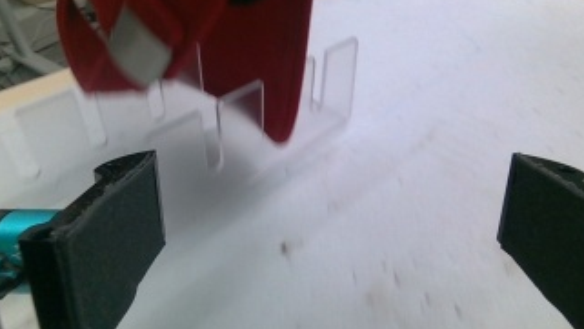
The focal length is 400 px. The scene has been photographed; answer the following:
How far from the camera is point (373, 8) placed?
44.2 centimetres

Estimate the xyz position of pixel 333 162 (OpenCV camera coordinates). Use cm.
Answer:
(2.7, -0.1, 26.1)

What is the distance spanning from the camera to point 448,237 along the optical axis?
0.217 metres

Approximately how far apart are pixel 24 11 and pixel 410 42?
2478mm

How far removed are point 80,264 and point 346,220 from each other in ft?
0.582

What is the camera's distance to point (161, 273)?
204 mm

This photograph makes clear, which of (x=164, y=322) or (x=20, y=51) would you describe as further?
(x=20, y=51)

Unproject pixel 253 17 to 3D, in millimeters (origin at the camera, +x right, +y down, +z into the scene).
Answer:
(-18, -71, 187)

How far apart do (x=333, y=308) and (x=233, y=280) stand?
0.168ft

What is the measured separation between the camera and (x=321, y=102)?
26.0 centimetres

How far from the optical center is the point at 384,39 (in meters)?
0.388

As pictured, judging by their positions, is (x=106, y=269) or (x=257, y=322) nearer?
(x=106, y=269)

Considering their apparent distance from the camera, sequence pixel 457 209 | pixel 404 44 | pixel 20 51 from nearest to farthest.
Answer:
pixel 457 209 → pixel 404 44 → pixel 20 51

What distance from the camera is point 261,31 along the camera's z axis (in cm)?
18.8

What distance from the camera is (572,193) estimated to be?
3.11 inches

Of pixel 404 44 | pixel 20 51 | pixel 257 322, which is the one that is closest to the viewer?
pixel 257 322

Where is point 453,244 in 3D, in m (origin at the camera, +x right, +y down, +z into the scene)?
(0.087, 0.043, 0.214)

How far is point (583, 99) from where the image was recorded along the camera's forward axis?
0.308m

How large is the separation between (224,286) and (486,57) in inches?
12.23

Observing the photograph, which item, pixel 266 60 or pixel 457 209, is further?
pixel 457 209

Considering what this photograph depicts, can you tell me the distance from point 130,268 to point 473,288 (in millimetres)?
174

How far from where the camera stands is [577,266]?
0.077m

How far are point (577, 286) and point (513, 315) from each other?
0.416 ft
